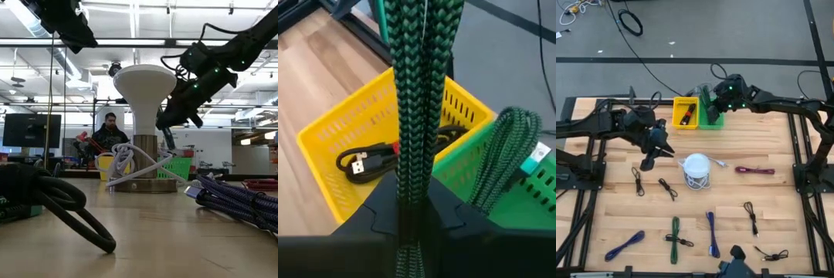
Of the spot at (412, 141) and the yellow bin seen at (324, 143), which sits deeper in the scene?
the yellow bin seen at (324, 143)

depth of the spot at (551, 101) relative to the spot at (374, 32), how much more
88.0 centimetres

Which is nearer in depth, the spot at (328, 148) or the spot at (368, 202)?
the spot at (368, 202)

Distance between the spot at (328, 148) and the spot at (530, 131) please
19.0 centimetres

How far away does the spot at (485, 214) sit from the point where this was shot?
19.1 centimetres

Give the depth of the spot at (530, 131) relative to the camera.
18.8 centimetres

